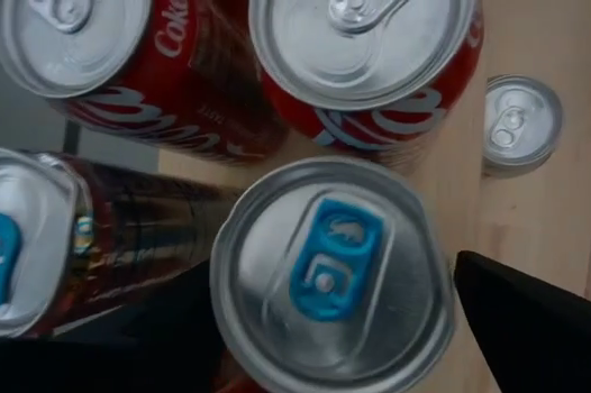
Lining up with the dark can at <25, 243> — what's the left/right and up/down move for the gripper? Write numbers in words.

three inches to the left and one inch up

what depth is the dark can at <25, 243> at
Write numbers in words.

three inches

